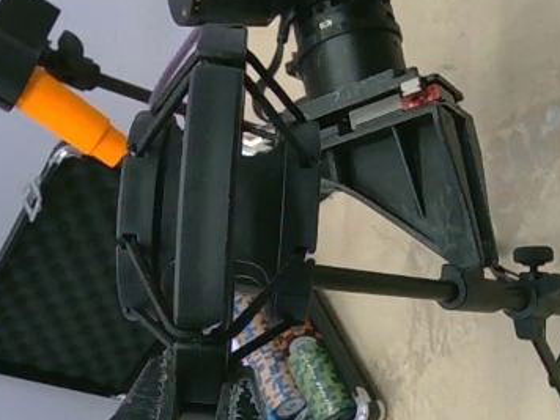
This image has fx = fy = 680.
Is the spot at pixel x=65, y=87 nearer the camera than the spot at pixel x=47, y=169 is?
Yes.
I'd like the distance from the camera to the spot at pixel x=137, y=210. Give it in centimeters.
About 14.2cm.
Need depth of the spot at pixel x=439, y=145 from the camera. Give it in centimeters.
About 32.9cm.
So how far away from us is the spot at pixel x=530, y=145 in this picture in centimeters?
About 51.3cm.
